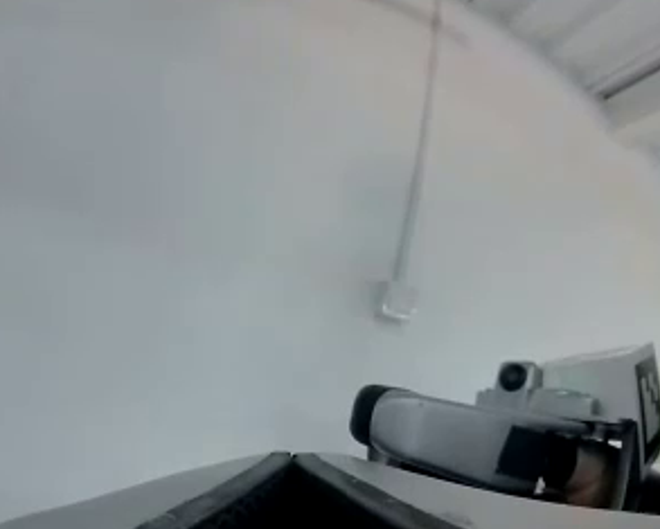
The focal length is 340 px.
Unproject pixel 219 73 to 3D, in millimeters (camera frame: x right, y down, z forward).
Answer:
(-268, -493, 780)

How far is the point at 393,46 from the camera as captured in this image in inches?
38.45

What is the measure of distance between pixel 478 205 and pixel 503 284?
0.791 ft

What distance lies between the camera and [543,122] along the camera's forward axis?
1171mm

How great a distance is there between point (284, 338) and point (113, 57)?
832 mm

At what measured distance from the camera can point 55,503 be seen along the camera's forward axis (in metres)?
0.497

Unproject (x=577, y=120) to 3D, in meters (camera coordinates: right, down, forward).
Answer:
(1.066, -0.620, 1.273)

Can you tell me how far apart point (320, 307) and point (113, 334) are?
46.2 cm

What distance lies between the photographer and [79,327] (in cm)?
59.3

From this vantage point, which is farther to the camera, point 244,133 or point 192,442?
point 244,133

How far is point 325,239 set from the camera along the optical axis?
80.4 cm

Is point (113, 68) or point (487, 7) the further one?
point (487, 7)

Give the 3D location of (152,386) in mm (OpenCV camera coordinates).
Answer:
(-371, 256, 626)

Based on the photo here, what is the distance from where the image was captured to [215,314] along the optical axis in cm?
69.5

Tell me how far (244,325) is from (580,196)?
1.297 m

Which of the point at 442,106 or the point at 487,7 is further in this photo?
the point at 487,7

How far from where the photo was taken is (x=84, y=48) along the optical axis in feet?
2.200

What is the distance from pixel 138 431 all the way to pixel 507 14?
188.7 centimetres

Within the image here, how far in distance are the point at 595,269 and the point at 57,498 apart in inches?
70.75

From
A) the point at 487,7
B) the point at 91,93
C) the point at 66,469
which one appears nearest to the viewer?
the point at 66,469

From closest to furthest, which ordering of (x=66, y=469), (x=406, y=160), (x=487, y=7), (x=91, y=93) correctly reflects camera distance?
1. (x=66, y=469)
2. (x=91, y=93)
3. (x=406, y=160)
4. (x=487, y=7)

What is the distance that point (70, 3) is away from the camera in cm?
66.9

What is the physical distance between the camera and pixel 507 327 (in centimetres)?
95.6
